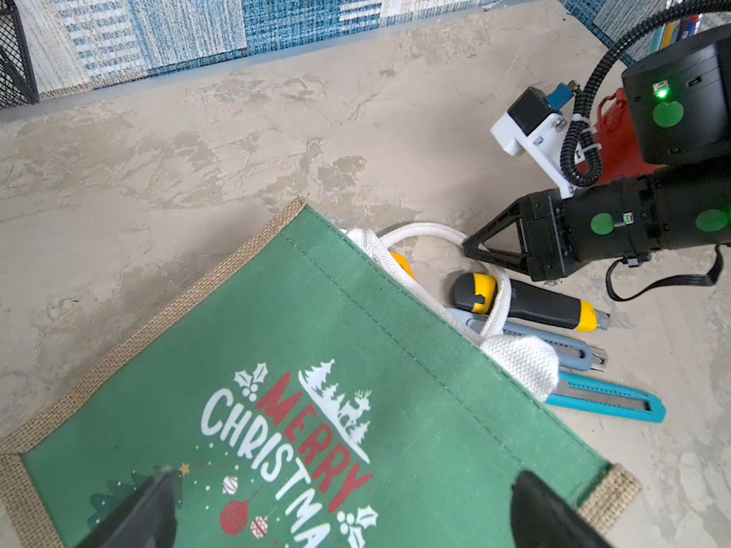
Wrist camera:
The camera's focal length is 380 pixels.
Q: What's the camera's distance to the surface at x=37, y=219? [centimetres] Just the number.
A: 34.5
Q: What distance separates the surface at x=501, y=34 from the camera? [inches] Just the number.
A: 23.4
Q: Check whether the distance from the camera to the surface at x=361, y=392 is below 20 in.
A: yep
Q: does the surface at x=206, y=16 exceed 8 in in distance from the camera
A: yep
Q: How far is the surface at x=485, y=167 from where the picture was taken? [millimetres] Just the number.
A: 456
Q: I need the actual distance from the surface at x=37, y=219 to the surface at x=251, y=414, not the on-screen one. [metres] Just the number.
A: 0.303
